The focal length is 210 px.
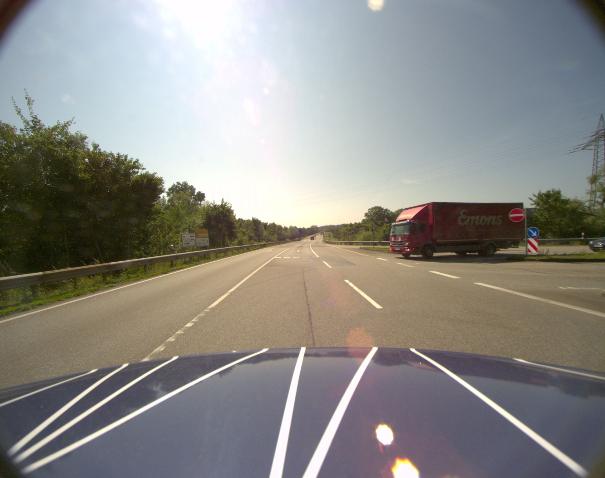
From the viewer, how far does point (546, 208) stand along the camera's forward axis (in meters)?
31.3

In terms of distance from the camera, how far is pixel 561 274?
815 centimetres

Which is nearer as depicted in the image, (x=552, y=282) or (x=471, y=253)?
(x=552, y=282)

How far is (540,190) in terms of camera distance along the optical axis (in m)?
31.4

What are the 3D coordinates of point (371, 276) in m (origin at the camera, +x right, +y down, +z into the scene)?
(2.72, 1.43, 8.51)

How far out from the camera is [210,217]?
26.5 meters

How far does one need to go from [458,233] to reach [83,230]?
24400 millimetres

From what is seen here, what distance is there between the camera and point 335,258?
15784 millimetres

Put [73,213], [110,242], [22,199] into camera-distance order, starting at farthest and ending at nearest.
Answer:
[110,242] > [73,213] > [22,199]

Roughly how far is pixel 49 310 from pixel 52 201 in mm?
7741

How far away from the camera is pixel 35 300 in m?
5.58

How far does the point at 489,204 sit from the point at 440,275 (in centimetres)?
952

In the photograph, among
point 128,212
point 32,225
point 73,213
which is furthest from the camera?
point 128,212

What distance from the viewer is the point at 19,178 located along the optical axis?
858cm

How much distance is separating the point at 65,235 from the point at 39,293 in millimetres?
9974

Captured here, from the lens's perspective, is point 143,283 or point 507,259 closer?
point 143,283

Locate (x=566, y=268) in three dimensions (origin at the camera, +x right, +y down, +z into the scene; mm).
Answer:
(11151, 1163, 9014)

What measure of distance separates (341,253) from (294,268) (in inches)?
400

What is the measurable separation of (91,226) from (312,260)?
13.0m

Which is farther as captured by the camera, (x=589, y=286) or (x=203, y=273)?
(x=203, y=273)

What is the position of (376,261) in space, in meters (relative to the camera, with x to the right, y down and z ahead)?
(4.60, 1.28, 13.41)

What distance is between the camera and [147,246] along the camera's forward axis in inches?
650

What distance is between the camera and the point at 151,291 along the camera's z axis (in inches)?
270
